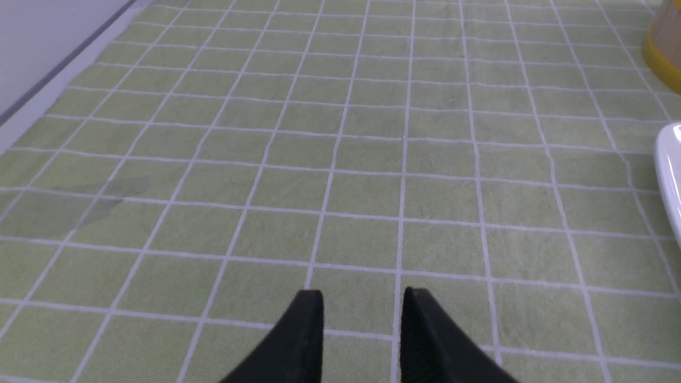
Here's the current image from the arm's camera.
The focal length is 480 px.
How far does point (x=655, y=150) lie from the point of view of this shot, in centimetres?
I'd estimate 30.7 centimetres.
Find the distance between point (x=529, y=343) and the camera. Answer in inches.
Estimated at 9.5 inches.
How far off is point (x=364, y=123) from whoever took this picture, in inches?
It's roughly 14.9 inches from the lens.
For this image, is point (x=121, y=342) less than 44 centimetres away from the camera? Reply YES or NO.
YES
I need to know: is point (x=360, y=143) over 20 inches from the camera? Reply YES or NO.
NO
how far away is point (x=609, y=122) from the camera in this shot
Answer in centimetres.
That's 37.0 centimetres.
